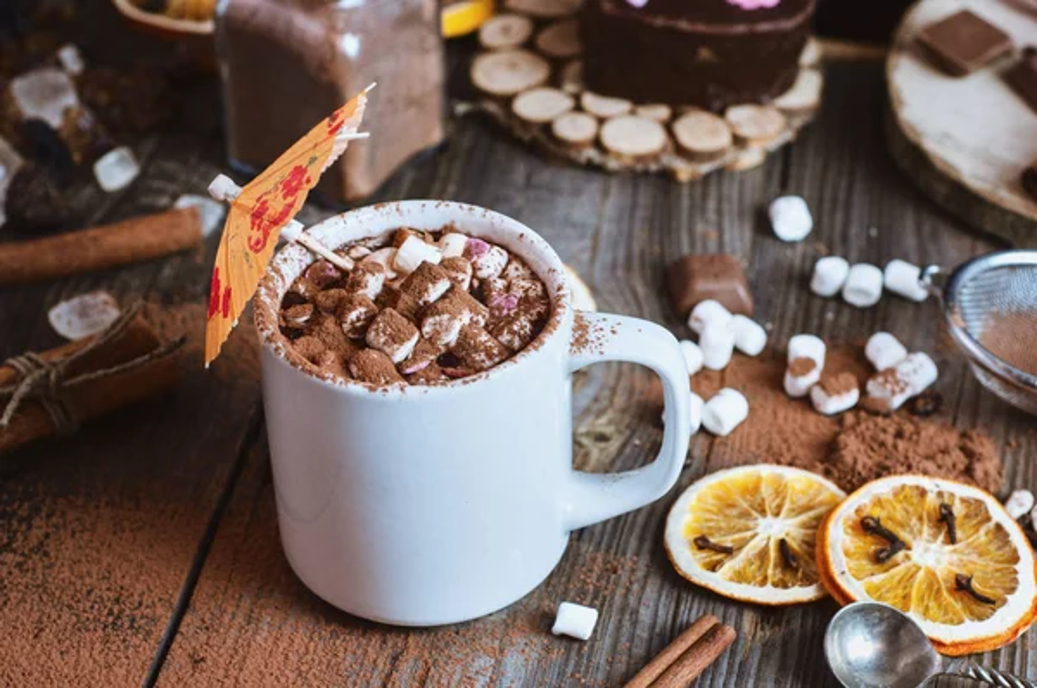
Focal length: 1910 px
Tip to tip, the orange umbrella paper at (272, 216) measures about 3.3 inches.
The span of the dried orange slice at (752, 533) from edge to edge is 2.2 inches.
Looking at the orange umbrella paper at (272, 216) and the dried orange slice at (752, 533), what sits nearer the lens is the orange umbrella paper.
